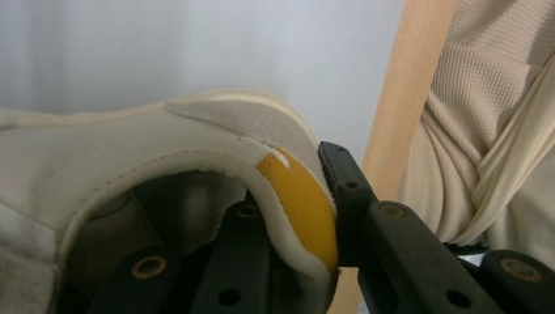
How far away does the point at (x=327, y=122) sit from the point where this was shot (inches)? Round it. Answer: 5 in
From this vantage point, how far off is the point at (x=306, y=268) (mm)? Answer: 70 mm
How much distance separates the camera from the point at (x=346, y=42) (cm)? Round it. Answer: 13 cm
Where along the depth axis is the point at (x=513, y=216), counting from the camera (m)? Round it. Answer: 0.24 m
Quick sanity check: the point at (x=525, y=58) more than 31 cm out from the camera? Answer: No
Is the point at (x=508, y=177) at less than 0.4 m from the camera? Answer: Yes
